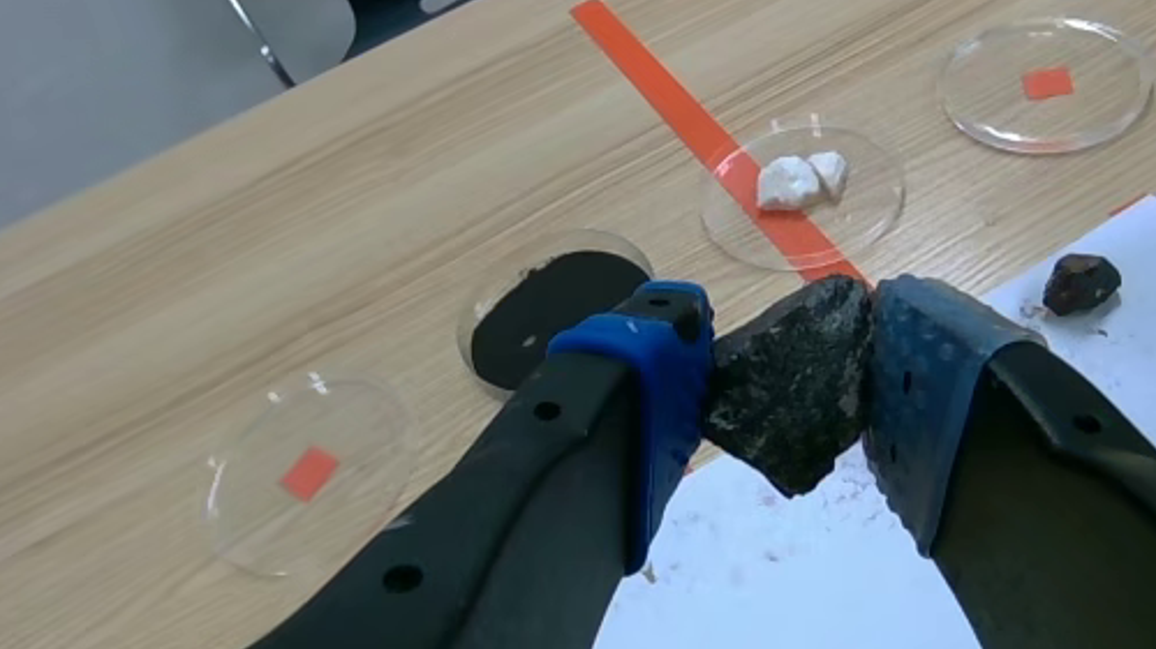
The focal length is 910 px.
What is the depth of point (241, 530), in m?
0.355
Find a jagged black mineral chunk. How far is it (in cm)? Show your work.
Position in the image: (782, 414)
Opposite edges: (711, 380), (868, 391)
Size in pixels = √((868 − 711)² + (391 − 380)²) = 157 px
True size ≈ 2.3 cm
Distance = focal length × true size / size in pixels = 910 × 2.3 / 157 = 13.3 cm
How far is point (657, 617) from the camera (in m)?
0.297
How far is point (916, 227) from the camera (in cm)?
37.9
